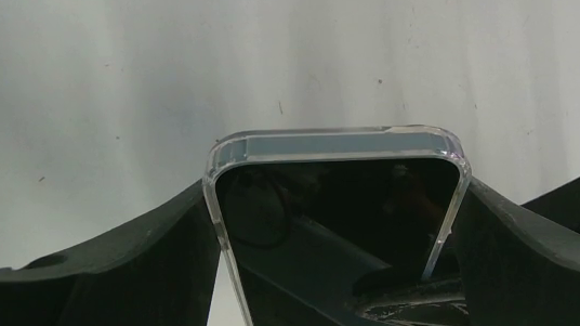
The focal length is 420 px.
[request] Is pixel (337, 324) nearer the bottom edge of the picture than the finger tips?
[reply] Yes
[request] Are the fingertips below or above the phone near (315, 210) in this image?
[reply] Above
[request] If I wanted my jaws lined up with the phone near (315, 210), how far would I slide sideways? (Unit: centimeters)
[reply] Left: 0.7 centimeters
